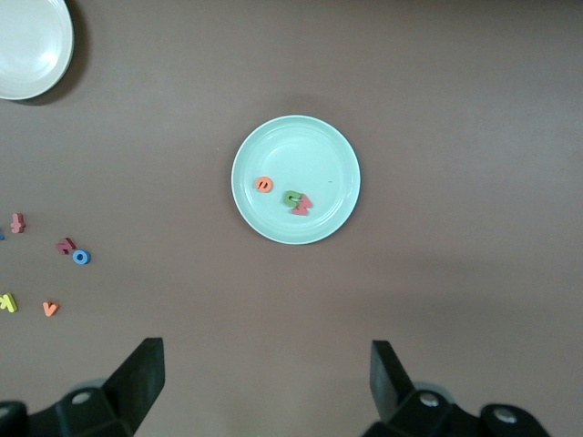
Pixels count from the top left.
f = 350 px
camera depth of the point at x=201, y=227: 23 in
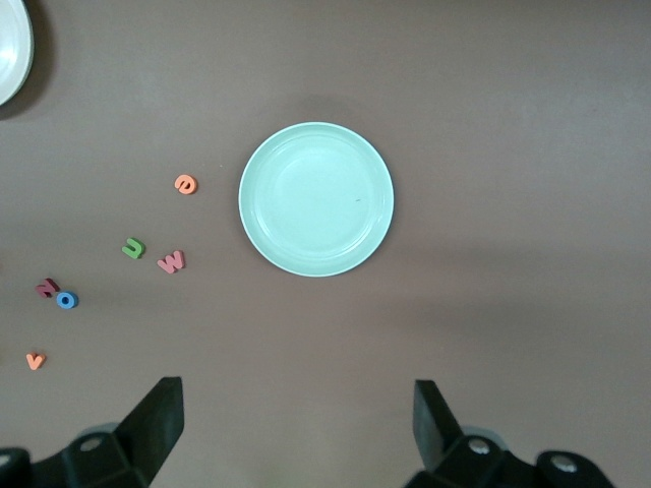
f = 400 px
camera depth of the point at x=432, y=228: 21 in
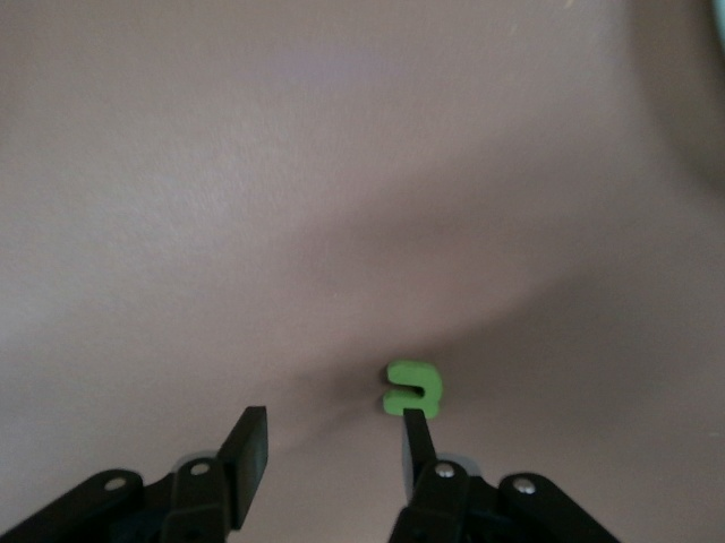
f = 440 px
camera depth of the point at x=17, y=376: 8 in
